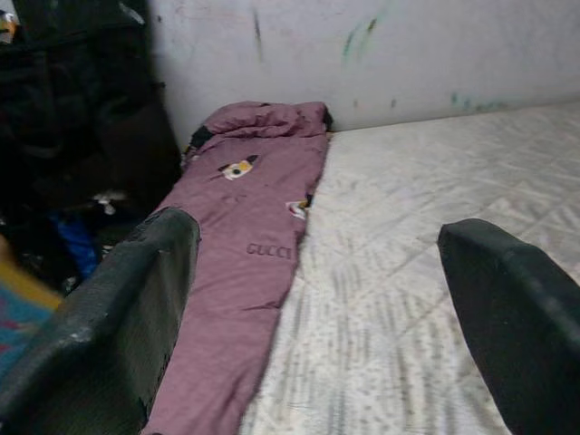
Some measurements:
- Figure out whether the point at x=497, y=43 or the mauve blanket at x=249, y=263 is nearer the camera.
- Between the point at x=497, y=43 and the mauve blanket at x=249, y=263, the nearer to the camera turns out to be the mauve blanket at x=249, y=263.
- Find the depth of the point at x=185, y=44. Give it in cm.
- The depth of the point at x=185, y=44 is 121.9 cm.
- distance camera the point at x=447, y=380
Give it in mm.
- Relative to the camera, the point at x=447, y=380 sits at a depth of 469 mm.
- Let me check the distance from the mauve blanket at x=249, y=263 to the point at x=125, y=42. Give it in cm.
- The distance of the mauve blanket at x=249, y=263 from the point at x=125, y=42 is about 73.0 cm.
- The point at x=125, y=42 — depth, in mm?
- The point at x=125, y=42 is at a depth of 999 mm.
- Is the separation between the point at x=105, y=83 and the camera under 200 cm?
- Yep.
